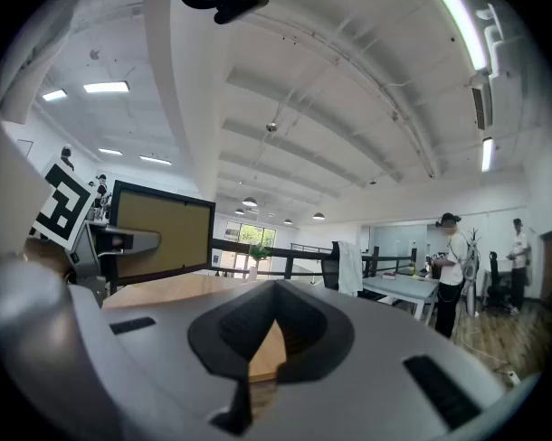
> Could you estimate how far pixel (266, 165) is from the camera? (Unit: m) A rough figure will do. Number only.
4.5
> How much further away from here is pixel (262, 210) than pixel (223, 111)? (Unit: m) A rough figure will do. Number only.
4.2
> Between pixel (376, 158) and pixel (223, 111), how far is it? (Unit: m) A rough figure will do. Number only.
3.9
> Range to pixel (230, 130)? (Unit: m) A rough figure will do. Number only.
2.9
> Determine the distance from pixel (230, 130) to pixel (262, 210). (Unit: m) A rough figure will do. Number only.
4.1
> closer to camera: pixel (376, 158) or pixel (265, 196)?
pixel (376, 158)
